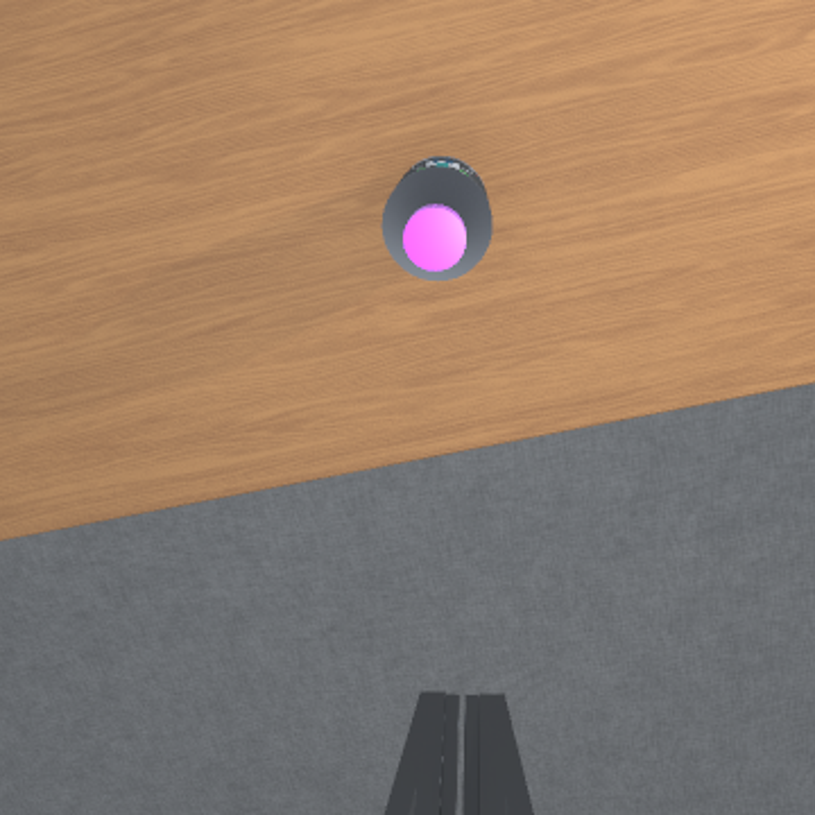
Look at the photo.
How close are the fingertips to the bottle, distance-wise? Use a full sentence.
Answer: The gap from the gripper tips to the bottle is around 28.4 centimeters.
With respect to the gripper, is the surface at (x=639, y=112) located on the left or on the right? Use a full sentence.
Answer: To reach the surface at (x=639, y=112), the hand has to go right.
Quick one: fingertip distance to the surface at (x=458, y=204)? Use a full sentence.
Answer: Measured from the fingertips, the surface at (x=458, y=204) is 30.6 centimeters away.
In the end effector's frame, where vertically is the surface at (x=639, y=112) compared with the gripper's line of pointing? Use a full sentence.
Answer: Relative to where the jaws point in the wrist view, the surface at (x=639, y=112) is 7.9 centimeters up.
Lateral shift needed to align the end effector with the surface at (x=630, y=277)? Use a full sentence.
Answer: The sideways correction needed to align the end effector with the surface at (x=630, y=277) is 10.3 centimeters right.
